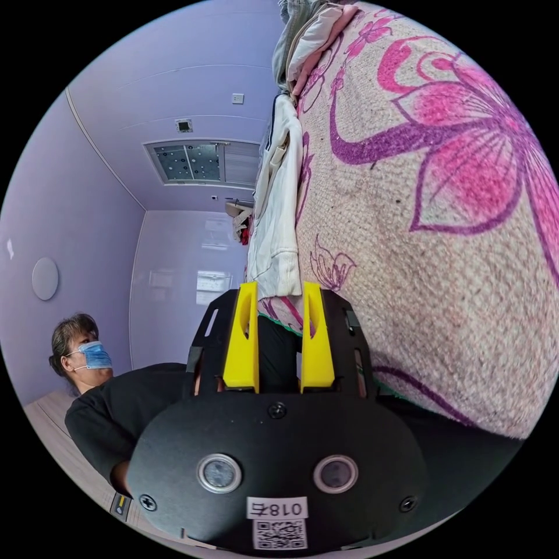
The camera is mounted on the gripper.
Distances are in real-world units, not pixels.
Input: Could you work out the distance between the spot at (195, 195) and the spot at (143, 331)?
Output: roughly 2.79 m
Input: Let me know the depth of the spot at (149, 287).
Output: roughly 2.68 m
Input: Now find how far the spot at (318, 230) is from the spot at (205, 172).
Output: roughly 2.62 m
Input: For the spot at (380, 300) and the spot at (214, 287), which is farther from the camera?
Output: the spot at (214, 287)
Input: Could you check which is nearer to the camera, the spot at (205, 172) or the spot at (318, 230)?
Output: the spot at (318, 230)
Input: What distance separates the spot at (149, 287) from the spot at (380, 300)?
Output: roughly 3.67 m
